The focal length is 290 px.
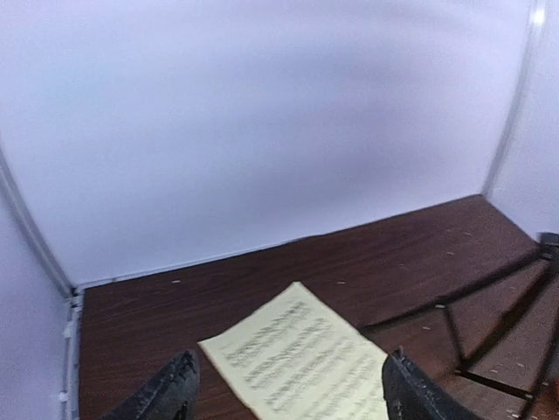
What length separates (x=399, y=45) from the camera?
0.450 metres

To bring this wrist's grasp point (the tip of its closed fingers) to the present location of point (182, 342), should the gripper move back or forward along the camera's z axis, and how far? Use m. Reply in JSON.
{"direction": "forward", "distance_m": 0.324}

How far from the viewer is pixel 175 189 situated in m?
0.471

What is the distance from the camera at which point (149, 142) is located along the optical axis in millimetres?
410

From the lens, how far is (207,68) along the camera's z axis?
380mm

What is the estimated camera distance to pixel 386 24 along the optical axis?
41.6 cm

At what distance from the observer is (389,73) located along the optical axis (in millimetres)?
482

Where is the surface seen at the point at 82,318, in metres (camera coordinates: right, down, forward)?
(-0.374, 0.182, 0.424)

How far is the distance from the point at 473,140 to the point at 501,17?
34.4 cm

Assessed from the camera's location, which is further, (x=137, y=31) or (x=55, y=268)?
(x=55, y=268)

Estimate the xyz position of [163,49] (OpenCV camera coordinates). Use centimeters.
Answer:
(-17.3, -23.5, 33.9)

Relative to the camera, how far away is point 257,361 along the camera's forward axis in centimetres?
40.3

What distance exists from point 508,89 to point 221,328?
0.928 metres

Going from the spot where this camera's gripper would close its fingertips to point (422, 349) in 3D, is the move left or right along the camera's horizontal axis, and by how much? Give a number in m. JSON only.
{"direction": "right", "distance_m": 0.220}

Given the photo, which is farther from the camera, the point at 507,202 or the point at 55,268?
the point at 507,202

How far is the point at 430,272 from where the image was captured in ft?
1.810

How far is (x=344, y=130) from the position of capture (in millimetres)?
523

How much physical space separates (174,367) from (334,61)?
485mm

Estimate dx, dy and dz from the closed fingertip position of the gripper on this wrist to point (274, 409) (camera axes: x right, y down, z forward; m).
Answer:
(-0.019, 0.208, 0.250)

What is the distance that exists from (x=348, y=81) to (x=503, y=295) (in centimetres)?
53.5

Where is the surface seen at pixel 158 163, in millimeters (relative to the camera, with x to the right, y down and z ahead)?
(-207, -88, 435)

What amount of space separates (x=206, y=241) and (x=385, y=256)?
1.199 ft

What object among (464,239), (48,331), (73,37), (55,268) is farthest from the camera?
(464,239)

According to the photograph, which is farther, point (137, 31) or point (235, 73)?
point (235, 73)

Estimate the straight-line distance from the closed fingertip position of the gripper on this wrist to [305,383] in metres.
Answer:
0.339

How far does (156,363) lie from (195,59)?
0.455 meters

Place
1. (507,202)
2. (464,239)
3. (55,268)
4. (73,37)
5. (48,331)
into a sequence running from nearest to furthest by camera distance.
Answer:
(73,37) < (48,331) < (55,268) < (464,239) < (507,202)
